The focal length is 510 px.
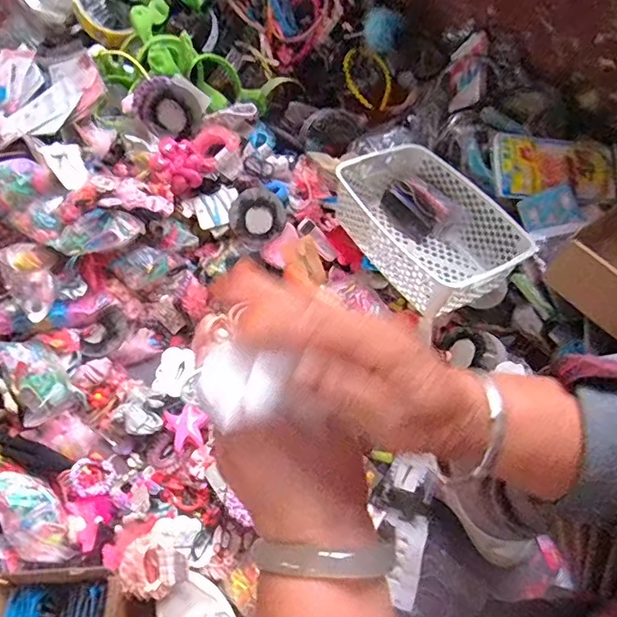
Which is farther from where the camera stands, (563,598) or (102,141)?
(102,141)

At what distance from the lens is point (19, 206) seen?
753mm

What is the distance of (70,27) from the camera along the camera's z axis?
94.7cm

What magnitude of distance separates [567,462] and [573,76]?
1.03 metres

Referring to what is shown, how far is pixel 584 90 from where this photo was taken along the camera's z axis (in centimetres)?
105.4

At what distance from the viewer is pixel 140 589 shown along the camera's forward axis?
0.63 m

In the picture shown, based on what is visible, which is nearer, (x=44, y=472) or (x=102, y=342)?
(x=44, y=472)

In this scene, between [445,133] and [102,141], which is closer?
[102,141]

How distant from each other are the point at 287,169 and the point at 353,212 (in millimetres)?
157

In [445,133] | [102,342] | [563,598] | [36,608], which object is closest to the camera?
[563,598]

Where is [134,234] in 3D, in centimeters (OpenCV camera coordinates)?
(-27.2, -11.6, 79.3)

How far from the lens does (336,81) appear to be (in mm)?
1076

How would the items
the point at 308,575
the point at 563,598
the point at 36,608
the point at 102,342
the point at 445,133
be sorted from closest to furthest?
the point at 308,575, the point at 563,598, the point at 36,608, the point at 102,342, the point at 445,133

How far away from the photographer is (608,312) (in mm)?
703

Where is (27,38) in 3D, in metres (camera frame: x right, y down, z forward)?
(-0.553, -0.532, 0.995)

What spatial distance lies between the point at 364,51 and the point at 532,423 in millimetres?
1018

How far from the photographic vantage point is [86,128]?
0.87 m

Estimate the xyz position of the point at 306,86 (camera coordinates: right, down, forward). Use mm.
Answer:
(-6, -451, 1053)

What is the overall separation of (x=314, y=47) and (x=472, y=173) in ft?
1.39

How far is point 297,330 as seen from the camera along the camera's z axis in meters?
0.24

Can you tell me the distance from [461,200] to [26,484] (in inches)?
31.28

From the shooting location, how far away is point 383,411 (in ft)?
0.78

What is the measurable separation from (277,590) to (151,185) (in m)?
0.71
